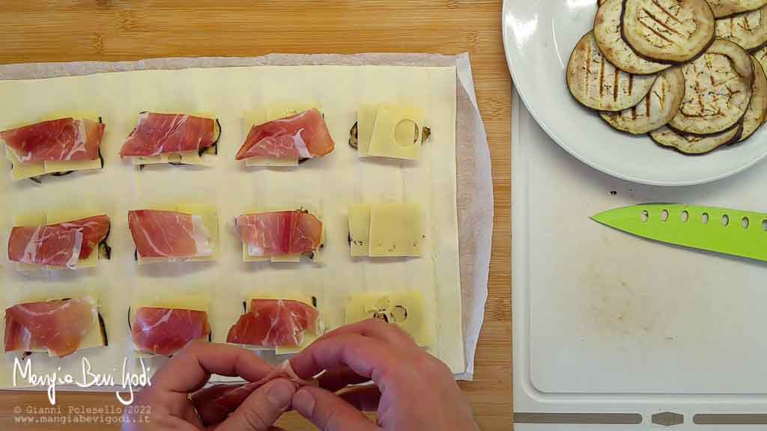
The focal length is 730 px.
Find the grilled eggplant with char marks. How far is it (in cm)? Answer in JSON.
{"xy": [696, 140], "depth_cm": 56.3}
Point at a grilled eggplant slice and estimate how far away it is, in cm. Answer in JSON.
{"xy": [715, 90], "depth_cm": 55.6}
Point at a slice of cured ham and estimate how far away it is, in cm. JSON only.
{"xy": [241, 391], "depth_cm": 46.8}
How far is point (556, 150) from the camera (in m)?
0.590
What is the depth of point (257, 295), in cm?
58.5
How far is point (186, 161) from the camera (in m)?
0.585
